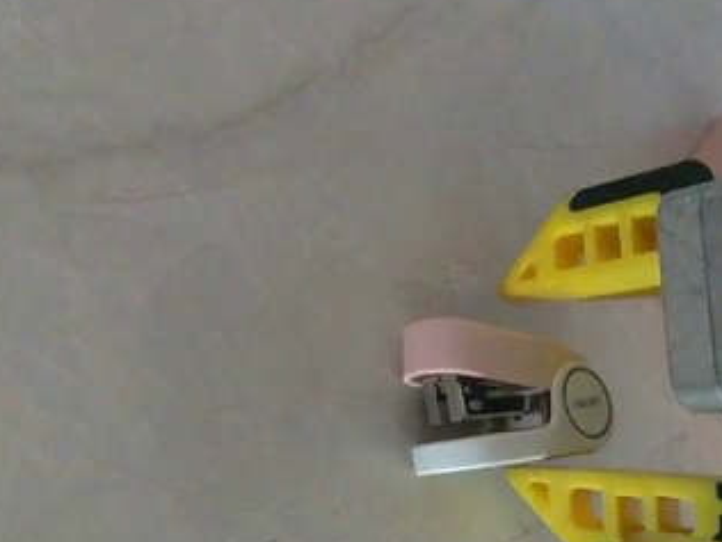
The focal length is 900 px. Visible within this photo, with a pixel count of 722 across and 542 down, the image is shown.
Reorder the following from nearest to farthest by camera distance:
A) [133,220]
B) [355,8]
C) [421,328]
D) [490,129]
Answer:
[133,220] → [421,328] → [355,8] → [490,129]

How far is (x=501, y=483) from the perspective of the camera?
0.28 m

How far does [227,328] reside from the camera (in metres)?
0.23

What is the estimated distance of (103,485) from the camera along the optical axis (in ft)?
0.65

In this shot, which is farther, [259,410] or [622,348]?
[622,348]

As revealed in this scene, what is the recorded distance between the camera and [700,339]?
176 millimetres

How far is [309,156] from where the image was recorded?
0.847 feet

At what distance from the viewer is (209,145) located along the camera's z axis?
23.6cm

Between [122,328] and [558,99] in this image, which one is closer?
[122,328]

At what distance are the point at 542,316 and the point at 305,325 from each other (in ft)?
0.33

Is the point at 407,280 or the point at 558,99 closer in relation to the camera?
the point at 407,280

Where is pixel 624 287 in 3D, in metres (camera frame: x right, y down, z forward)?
(0.070, 0.004, 0.255)

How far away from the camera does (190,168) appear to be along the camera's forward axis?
23.0cm

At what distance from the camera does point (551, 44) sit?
35.0cm

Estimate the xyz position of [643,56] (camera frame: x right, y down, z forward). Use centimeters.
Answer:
(11.6, -9.0, 39.1)

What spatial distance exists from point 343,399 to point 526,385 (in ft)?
0.16

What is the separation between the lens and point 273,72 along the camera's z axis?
255 millimetres

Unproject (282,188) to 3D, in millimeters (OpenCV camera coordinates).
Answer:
(-22, -23, 249)

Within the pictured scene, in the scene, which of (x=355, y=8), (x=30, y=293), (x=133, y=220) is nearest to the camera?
(x=30, y=293)

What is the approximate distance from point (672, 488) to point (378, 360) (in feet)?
0.27

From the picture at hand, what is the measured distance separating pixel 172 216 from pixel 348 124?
7.1 centimetres

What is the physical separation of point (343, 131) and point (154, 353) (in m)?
0.09

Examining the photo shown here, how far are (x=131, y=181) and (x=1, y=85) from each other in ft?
0.13
